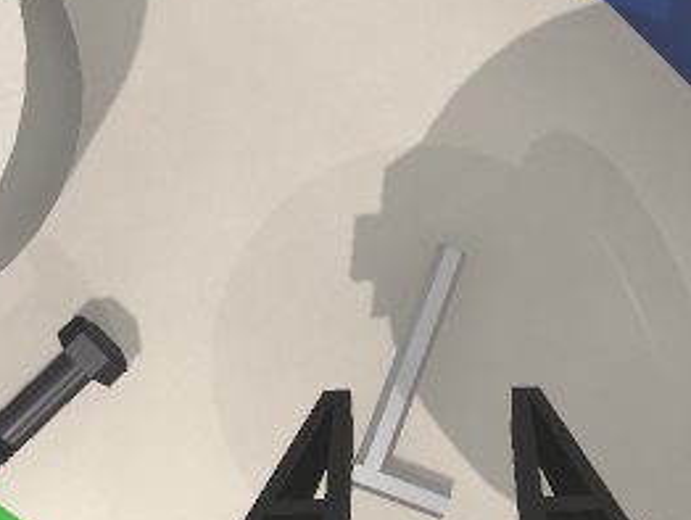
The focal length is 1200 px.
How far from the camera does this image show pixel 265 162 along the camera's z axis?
241 mm

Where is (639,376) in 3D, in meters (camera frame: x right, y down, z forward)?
(0.060, 0.023, 0.245)

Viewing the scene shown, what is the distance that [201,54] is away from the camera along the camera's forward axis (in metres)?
0.240

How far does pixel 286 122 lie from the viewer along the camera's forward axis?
0.792 feet

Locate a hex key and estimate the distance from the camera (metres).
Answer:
(402, 394), 0.238 metres

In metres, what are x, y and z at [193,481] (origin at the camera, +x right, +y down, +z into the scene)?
(-0.029, 0.043, 0.243)

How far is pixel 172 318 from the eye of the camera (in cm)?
24.2

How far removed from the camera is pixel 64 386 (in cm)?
23.2

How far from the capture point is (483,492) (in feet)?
0.803

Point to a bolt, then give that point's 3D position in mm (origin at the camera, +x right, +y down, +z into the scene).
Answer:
(6, 434), at (-63, 32, 232)

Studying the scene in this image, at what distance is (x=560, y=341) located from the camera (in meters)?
0.244

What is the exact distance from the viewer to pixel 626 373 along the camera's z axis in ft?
0.803
